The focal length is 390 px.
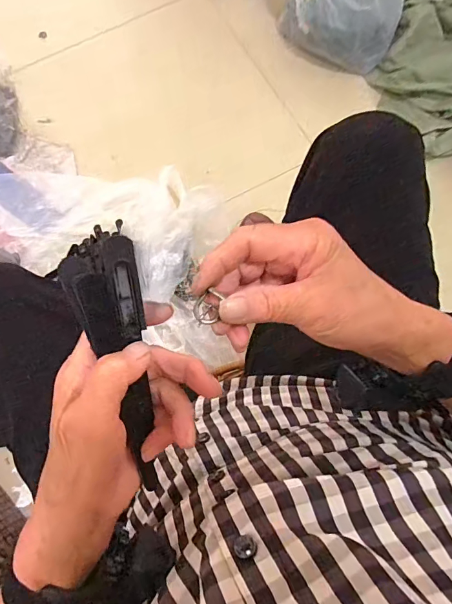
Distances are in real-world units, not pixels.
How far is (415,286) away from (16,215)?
2.852ft

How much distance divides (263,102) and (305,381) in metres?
0.895

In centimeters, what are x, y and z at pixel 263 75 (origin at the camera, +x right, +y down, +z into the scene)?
(9.1, -60.0, 111.6)

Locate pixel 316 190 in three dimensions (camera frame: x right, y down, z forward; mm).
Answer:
(104, -131, 496)

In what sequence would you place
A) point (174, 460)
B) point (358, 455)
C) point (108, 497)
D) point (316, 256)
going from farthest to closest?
1. point (174, 460)
2. point (358, 455)
3. point (316, 256)
4. point (108, 497)

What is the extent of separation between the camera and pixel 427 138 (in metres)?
0.983

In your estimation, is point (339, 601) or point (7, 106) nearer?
point (339, 601)

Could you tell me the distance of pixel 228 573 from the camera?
0.186 metres

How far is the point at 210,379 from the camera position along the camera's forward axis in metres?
0.228

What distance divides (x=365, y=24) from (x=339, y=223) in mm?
788

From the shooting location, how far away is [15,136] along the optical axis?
969 mm

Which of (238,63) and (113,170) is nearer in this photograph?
(113,170)

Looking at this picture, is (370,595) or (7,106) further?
(7,106)

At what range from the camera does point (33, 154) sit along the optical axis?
958 millimetres

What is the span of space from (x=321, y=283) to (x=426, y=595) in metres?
0.153

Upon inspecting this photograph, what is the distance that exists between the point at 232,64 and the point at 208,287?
1.118 m

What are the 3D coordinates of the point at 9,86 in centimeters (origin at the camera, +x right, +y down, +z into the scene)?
(-56.4, -55.2, 99.8)

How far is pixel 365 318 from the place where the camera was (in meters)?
0.236

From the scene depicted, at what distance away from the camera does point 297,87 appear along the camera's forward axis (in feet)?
3.527

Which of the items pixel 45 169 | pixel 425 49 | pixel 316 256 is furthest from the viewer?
pixel 425 49

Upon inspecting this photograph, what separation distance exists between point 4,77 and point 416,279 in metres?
1.097

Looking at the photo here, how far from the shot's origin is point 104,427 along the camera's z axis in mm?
186

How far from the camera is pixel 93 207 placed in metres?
0.903
